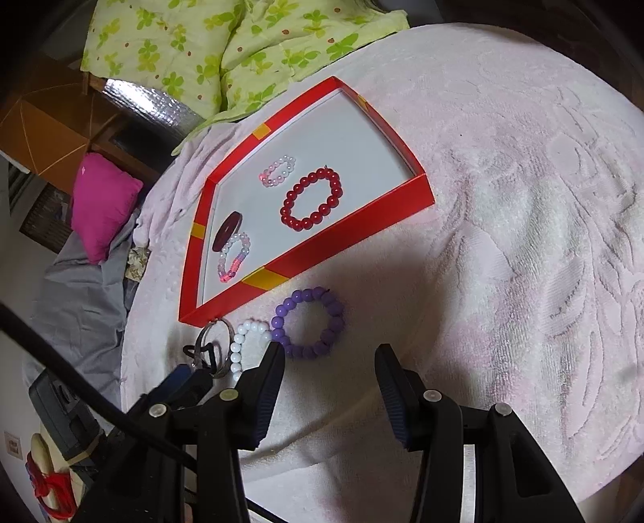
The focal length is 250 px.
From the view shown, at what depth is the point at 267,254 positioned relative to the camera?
22.1cm

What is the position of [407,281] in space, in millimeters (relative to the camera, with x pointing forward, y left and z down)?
(143, -49, -1)

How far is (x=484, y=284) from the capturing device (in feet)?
0.374

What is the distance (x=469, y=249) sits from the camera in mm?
119

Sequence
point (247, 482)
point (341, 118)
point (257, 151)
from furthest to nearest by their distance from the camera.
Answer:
point (257, 151)
point (341, 118)
point (247, 482)

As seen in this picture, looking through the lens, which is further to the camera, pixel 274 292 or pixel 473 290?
pixel 274 292

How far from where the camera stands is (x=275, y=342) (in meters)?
0.115

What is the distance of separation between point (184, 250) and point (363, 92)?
378 millimetres

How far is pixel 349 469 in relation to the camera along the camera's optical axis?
0.399ft

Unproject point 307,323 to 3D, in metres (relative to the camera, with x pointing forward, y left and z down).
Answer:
(0.172, 0.013, 0.029)

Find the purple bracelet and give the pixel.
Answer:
(282,326)

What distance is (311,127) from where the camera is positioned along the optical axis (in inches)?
10.53

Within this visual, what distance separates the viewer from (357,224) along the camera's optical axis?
0.506 ft

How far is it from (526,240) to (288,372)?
18.0cm

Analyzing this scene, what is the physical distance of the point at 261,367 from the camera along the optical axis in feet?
0.314

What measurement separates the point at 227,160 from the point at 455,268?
0.375 meters

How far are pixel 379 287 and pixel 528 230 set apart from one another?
0.337ft

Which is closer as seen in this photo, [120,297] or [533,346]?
[533,346]
